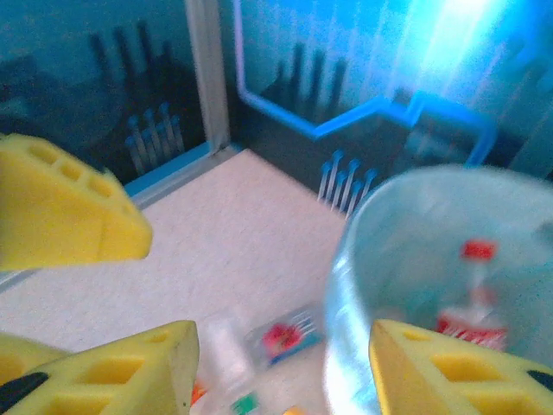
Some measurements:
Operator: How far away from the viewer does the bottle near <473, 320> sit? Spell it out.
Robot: Thirty-three centimetres.
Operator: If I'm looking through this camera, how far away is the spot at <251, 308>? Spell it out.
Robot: Fifty-five centimetres.
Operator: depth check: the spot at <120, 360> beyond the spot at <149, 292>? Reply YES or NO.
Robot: NO.
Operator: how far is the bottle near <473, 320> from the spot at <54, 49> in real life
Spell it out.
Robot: Sixty-eight centimetres.
